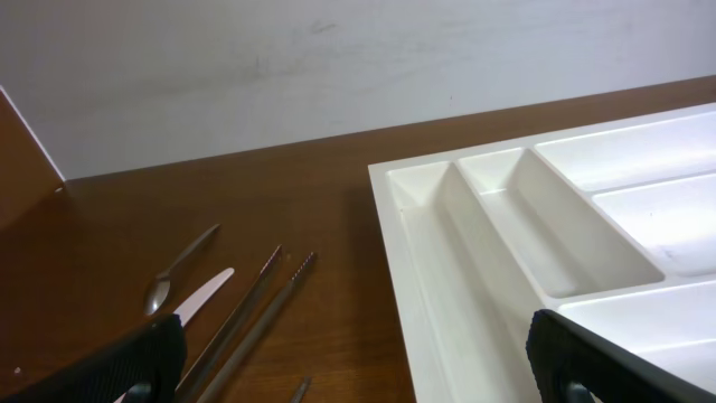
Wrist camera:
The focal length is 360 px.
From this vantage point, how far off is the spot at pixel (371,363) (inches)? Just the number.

11

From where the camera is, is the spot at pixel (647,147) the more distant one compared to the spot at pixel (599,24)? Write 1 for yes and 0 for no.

0

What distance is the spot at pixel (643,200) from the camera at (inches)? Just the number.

14

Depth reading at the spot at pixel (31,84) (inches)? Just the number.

22

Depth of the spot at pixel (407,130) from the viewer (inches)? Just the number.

23

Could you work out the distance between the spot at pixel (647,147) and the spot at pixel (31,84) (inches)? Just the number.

34

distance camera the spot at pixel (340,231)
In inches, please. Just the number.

16

